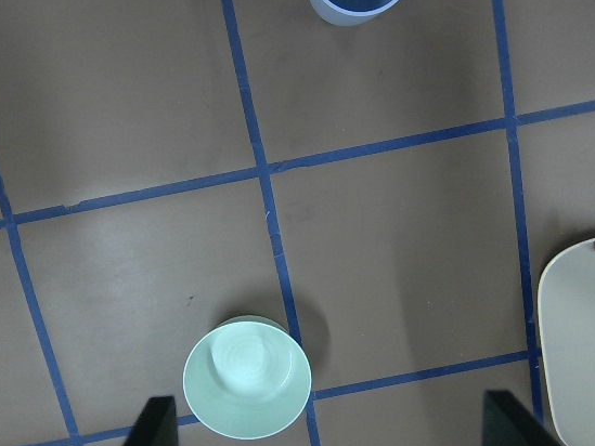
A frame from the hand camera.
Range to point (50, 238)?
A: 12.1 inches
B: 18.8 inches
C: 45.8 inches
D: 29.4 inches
B: 18.8 inches
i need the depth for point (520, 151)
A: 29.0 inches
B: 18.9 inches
B: 18.9 inches
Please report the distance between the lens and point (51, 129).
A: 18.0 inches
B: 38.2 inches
A: 18.0 inches
